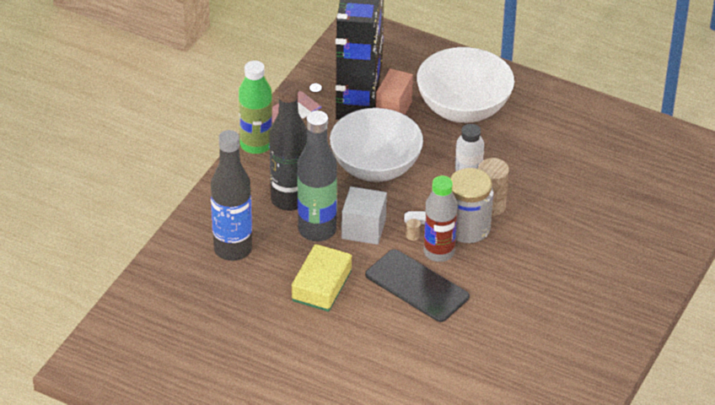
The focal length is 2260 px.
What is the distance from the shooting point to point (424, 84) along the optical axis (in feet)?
12.23

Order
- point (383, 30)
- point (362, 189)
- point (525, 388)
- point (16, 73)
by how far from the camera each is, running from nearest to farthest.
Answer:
point (525, 388) < point (362, 189) < point (383, 30) < point (16, 73)

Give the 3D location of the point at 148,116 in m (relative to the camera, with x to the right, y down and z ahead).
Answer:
(-0.463, -0.190, 5.025)

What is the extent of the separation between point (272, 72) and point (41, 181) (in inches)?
23.95

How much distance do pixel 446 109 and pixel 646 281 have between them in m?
0.45

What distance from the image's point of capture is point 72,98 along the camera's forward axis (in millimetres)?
5067

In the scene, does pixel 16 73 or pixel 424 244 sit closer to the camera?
pixel 424 244

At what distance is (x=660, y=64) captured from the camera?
16.975 ft

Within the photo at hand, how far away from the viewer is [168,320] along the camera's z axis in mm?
3390

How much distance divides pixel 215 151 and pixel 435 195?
5.254 feet

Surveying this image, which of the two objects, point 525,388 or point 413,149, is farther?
point 413,149

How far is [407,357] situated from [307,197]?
30.1 cm

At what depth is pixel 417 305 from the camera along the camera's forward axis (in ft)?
11.18

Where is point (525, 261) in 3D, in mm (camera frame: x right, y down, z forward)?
(259, 90, 3488)

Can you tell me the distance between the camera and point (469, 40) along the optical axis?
522.6 centimetres

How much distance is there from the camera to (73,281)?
4.66m

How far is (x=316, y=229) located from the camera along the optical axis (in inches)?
137.60

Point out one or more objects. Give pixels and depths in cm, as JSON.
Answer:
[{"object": "bottle", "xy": [255, 110], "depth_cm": 358.9}]
